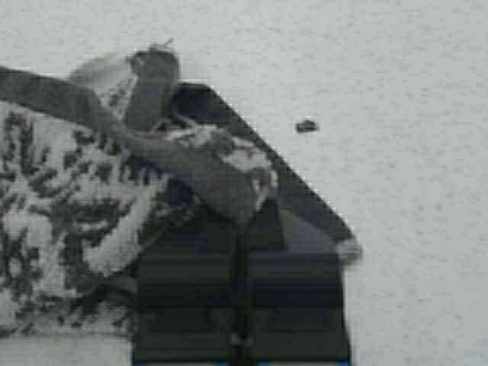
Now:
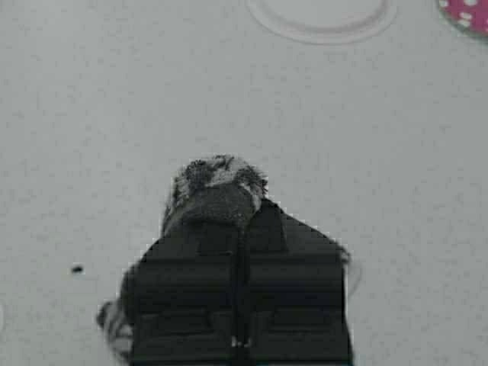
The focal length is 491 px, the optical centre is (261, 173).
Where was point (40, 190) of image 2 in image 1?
out of view
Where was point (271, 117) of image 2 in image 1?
out of view
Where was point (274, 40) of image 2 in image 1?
out of view
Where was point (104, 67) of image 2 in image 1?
out of view
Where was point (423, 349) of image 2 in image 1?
out of view
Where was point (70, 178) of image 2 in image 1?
out of view
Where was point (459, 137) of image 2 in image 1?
out of view
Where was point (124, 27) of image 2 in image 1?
out of view
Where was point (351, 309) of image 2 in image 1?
out of view
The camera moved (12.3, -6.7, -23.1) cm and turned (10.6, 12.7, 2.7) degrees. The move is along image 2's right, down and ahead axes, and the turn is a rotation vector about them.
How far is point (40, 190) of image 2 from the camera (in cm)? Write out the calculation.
Match in image 1: out of view, so can't triangulate
Depth by eye ≈ 49.6 cm
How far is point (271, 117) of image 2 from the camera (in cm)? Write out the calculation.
Match in image 1: out of view, so can't triangulate
Depth by eye ≈ 56.2 cm
